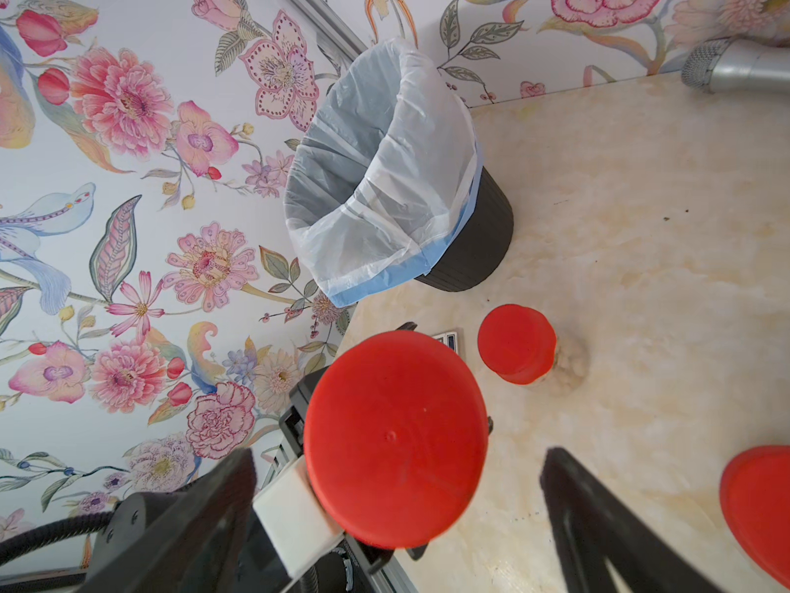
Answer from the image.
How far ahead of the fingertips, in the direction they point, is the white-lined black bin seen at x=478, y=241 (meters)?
0.365 m.

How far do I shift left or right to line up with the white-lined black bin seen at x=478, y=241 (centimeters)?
Right by 10.6 cm.

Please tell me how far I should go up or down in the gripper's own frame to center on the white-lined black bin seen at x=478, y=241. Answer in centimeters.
Down by 6.4 cm.

